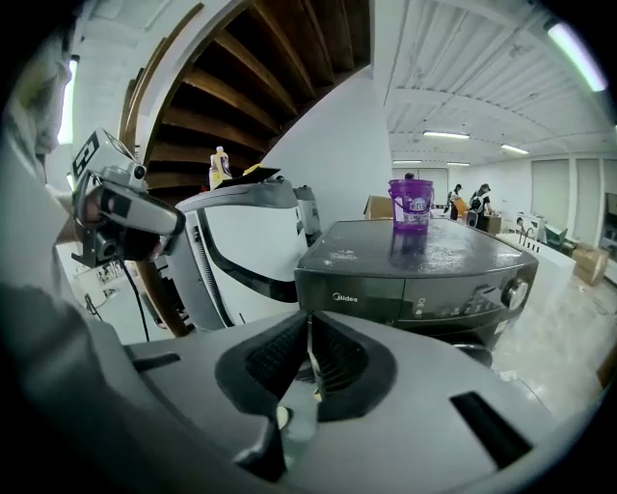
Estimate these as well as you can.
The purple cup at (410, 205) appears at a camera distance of 44.4 cm.
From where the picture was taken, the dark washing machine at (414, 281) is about 21.2 cm away.
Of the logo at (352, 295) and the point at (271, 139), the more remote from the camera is the point at (271, 139).
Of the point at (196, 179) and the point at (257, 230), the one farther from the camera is the point at (196, 179).
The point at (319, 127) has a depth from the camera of 140.8 cm.
